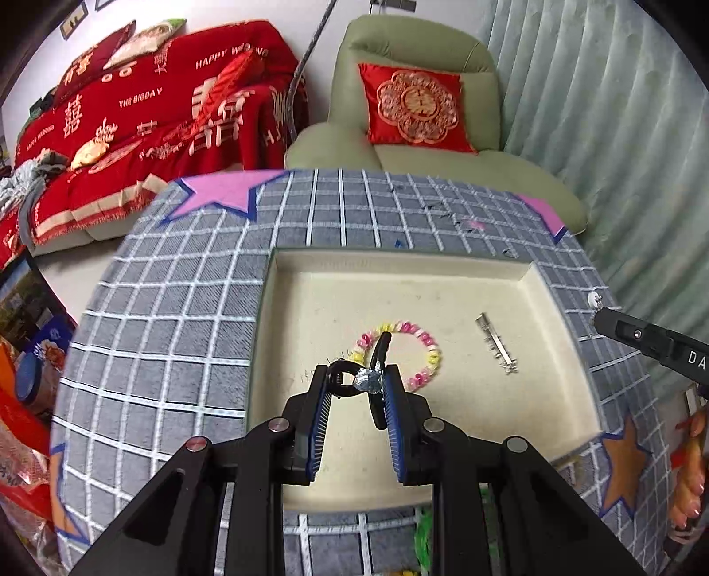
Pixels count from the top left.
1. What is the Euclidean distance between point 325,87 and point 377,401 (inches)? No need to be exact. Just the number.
61
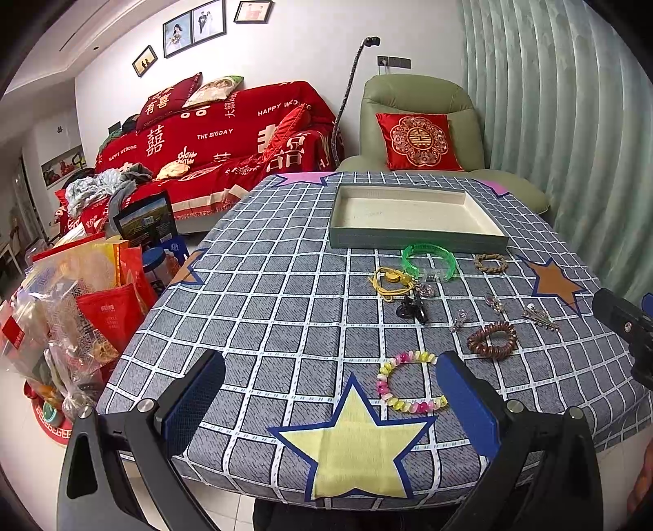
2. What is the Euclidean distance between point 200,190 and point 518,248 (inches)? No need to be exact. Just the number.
55
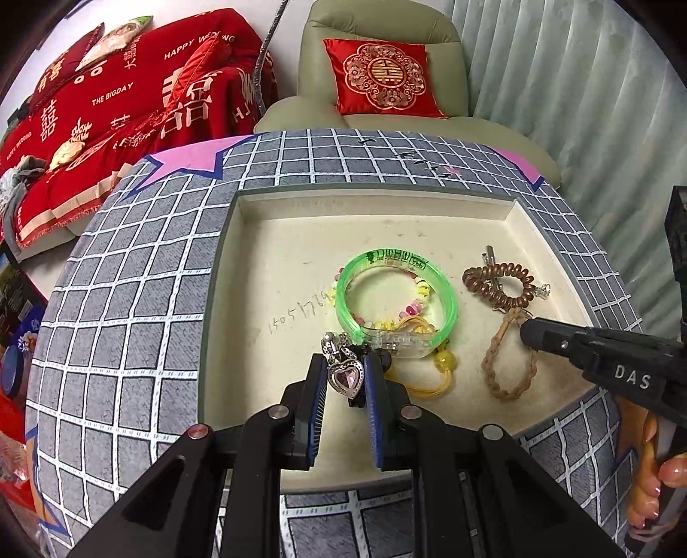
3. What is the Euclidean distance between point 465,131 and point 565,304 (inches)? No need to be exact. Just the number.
32
